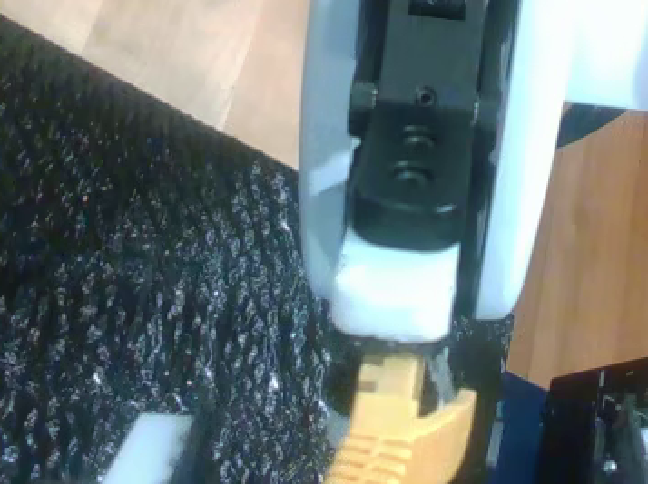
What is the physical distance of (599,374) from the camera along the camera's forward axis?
666mm

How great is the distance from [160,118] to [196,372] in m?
0.12

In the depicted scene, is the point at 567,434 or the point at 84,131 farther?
the point at 567,434

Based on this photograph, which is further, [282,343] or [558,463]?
[558,463]

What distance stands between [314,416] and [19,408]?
0.451 ft

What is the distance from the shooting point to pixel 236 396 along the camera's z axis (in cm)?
50.4

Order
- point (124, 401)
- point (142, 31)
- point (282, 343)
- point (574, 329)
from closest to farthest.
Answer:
point (124, 401), point (282, 343), point (142, 31), point (574, 329)

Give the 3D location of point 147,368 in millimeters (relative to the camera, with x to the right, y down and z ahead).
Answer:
(-74, 54, 482)

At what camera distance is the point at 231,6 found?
668mm

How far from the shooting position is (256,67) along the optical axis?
2.175 feet

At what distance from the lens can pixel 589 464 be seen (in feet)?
2.10

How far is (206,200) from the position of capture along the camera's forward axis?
513 millimetres

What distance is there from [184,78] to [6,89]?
6.85 inches

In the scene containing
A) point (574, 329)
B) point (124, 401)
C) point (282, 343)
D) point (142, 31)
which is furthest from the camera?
point (574, 329)

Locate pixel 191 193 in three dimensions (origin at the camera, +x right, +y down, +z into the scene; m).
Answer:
(-0.060, -0.022, 0.510)

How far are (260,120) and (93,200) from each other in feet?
0.62

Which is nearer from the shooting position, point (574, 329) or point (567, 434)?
point (567, 434)

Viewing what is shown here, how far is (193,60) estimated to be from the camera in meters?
0.64

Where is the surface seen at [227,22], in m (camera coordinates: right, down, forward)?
(-0.057, -0.131, 0.663)

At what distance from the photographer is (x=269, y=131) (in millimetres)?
653

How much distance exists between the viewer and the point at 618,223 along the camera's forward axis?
1.99 metres

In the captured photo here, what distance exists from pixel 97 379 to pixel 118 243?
58 millimetres

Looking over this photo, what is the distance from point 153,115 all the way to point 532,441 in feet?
1.03
